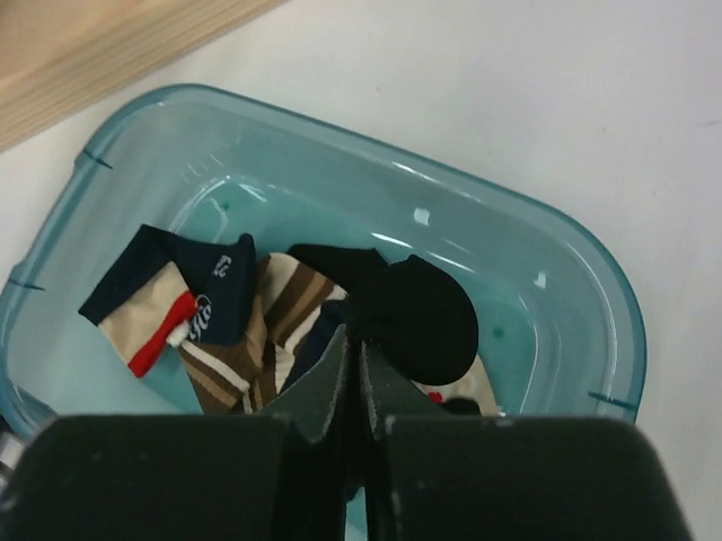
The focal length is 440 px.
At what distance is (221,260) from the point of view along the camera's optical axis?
1.067 feet

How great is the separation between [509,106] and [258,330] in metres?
0.240

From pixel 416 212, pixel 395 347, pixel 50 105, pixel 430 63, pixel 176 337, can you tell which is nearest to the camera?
pixel 395 347

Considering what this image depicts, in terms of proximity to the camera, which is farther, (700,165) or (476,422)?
(700,165)

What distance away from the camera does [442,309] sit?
14.9 cm

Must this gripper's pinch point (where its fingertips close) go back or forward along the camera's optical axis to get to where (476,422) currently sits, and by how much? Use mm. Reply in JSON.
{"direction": "back", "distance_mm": 115}

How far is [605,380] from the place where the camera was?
0.199 m

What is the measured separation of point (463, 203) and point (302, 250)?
0.126 m

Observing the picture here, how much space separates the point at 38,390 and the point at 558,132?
0.463 metres

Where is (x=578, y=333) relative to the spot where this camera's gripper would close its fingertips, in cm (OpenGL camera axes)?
(12.3, -1.3, -9.4)

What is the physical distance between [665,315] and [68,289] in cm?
40.7

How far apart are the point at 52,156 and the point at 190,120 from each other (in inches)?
8.64

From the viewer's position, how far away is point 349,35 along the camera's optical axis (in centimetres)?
37.2

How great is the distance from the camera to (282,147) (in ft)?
0.958

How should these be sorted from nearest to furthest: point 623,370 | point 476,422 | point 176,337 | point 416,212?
point 476,422 < point 623,370 < point 416,212 < point 176,337

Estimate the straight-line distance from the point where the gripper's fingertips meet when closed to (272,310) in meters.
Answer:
0.164

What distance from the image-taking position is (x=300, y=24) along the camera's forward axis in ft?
1.271

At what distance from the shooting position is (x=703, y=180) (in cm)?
28.1

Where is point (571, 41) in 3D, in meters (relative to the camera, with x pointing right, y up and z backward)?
(0.157, 0.171, -0.323)

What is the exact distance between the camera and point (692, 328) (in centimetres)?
26.4

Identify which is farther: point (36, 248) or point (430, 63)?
point (430, 63)

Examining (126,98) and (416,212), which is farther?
(126,98)

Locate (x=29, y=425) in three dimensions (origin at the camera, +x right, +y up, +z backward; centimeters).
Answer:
(-20.4, -9.5, -27.0)

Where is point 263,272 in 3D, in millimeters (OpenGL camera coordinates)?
(-65, 0, -300)

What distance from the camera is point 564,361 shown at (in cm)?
26.4

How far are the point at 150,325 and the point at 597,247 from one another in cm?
30.1

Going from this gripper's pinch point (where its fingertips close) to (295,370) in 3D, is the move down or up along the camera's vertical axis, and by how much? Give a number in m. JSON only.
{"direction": "down", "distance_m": 0.042}
